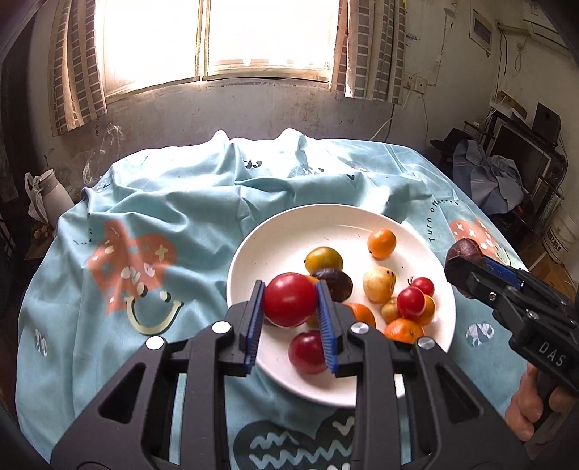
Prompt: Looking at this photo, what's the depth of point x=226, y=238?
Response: 0.275 metres

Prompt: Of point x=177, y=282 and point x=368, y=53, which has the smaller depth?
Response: point x=177, y=282

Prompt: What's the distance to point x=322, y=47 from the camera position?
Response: 0.714 metres

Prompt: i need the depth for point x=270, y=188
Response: 0.340 metres

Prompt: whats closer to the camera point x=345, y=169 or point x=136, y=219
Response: point x=136, y=219

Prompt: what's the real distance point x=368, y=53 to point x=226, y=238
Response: 0.815 metres

